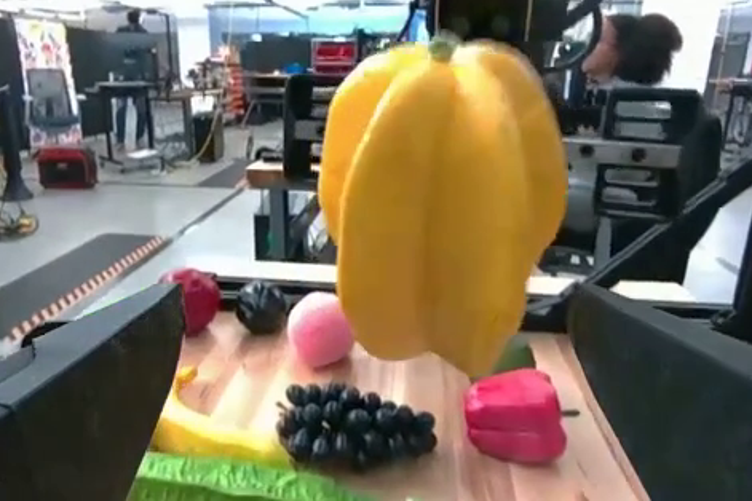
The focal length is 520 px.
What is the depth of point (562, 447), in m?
0.415
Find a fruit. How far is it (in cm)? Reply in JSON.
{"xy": [443, 200], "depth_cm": 11.9}
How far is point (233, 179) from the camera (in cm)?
518.8
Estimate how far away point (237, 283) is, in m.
0.739
